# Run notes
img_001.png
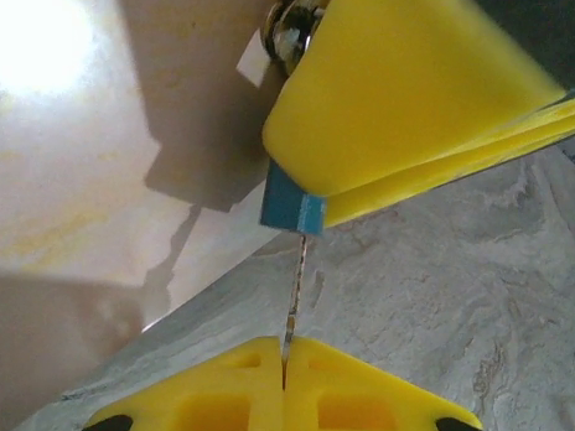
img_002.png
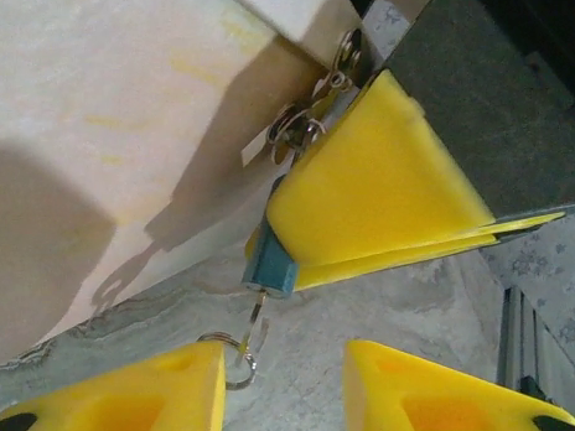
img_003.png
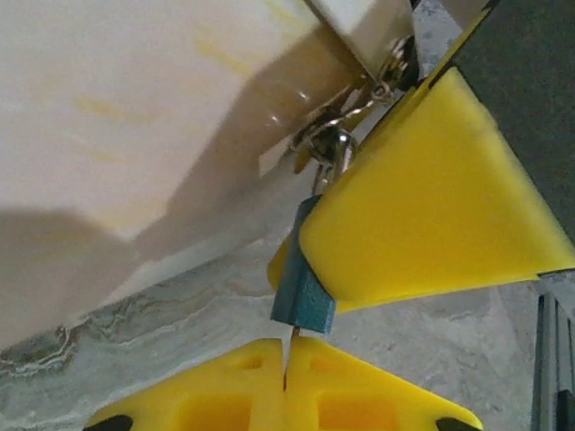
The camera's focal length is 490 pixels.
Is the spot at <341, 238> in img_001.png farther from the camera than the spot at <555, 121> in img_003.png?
yes
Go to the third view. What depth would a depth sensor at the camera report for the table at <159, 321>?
0.196 metres
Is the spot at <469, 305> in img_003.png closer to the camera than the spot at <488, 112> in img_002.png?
no
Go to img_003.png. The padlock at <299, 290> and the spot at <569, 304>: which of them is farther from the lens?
the spot at <569, 304>
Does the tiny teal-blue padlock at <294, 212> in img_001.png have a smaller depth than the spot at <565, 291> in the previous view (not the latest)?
yes
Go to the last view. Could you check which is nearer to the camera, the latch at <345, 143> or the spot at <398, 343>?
the latch at <345, 143>
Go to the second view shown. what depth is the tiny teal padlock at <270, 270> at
0.099 metres
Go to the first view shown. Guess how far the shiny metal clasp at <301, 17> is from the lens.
0.084 metres
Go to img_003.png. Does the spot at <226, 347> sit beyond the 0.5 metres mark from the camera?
no
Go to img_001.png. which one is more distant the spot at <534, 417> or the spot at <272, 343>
the spot at <534, 417>
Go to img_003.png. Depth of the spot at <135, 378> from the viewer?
0.177 metres
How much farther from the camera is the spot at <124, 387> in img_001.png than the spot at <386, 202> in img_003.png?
0.107 metres
